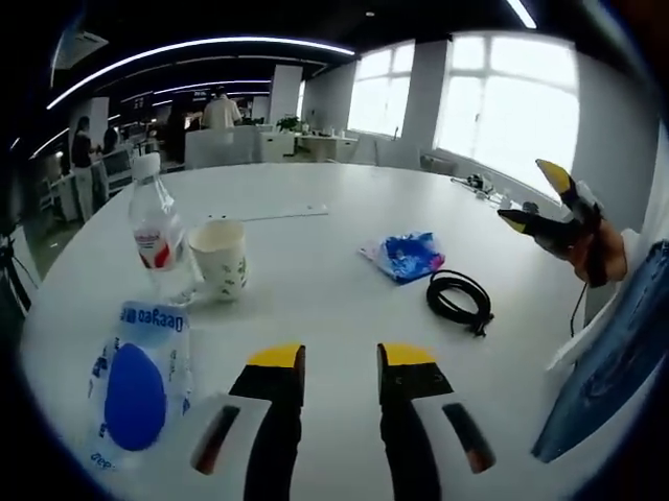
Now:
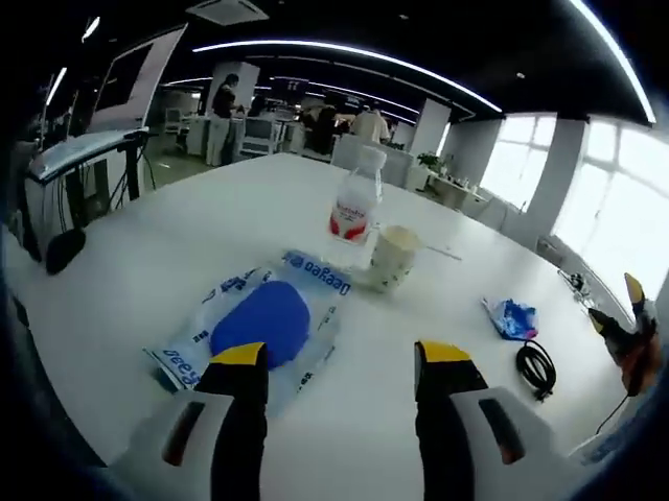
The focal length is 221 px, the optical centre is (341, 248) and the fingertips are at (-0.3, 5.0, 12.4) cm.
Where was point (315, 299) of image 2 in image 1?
[157, 349]
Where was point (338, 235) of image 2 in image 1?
[151, 267]
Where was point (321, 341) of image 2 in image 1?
[175, 397]
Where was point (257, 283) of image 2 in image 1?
[111, 356]
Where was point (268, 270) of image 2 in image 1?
[115, 337]
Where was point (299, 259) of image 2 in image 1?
[132, 312]
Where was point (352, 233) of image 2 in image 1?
[160, 259]
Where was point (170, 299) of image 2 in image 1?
out of view
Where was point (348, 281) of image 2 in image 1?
[180, 312]
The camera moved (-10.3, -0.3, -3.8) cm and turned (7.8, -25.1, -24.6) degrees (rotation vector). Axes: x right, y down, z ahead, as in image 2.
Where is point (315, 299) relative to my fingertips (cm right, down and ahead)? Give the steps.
In image 1: (157, 349)
Lens distortion: too large to triangulate
Depth by eye: about 23.4 cm
Right of the camera: about -2.9 cm
Down from the camera: about 5.5 cm
Offset = (right, down, depth) - fingertips = (-2.9, 5.5, 23.4) - (-0.3, 5.0, 12.4) = (-2.6, 0.5, 11.0) cm
Between the fingers? no
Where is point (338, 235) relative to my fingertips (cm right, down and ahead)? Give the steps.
In image 1: (151, 267)
Lens distortion: too large to triangulate
Depth by eye: about 27.2 cm
Right of the camera = (x - centre x) * depth / focal length = (338 - 341) * 27.2 / 221 = -0.4 cm
Down from the camera = (y - centre y) * depth / focal length = (235 - 248) * 27.2 / 221 = -1.6 cm
Offset = (right, down, depth) - fingertips = (-0.4, -1.6, 27.2) - (-0.3, 5.0, 12.4) = (-0.1, -6.6, 14.8) cm
Between the fingers? no
